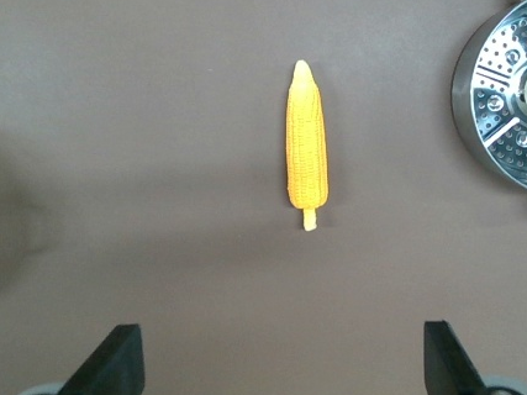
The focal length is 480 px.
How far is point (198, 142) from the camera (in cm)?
61.0
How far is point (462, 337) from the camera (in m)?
0.64
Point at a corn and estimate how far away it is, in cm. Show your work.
Position in the image: (306, 151)
Endpoints: (302, 60), (309, 229)
Size in pixels = √((309 − 302)² + (229 − 60)²) = 169 px
Actual size ≈ 21.1 cm
Distance = focal length × actual size / size in pixels = 480 × 21.1 / 169 = 59.9 cm
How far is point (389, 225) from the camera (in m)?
0.62
